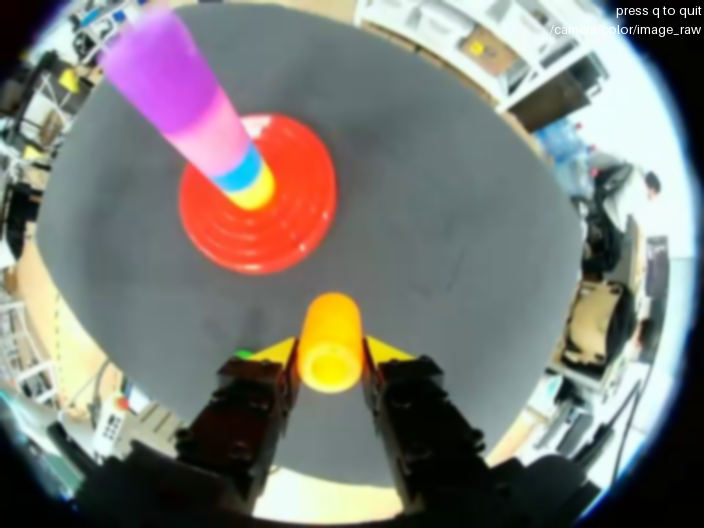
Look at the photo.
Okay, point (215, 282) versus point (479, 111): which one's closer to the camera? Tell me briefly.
Point (215, 282) is in front.
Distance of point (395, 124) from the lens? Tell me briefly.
That's 25.2 cm.
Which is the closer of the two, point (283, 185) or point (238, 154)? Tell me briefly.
Going with point (238, 154).
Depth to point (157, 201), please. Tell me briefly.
Roughly 22.1 cm.
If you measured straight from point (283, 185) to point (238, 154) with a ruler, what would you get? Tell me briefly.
I get 9.7 cm.
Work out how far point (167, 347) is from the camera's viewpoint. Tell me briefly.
Around 22.3 cm.
